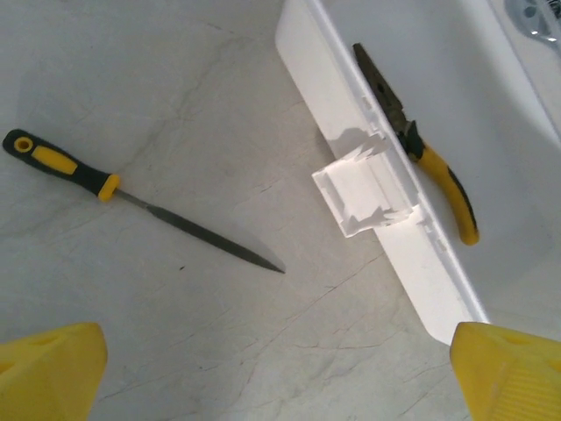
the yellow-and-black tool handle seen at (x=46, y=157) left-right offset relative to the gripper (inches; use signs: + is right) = -4.9
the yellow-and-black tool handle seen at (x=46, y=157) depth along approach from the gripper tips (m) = 0.112
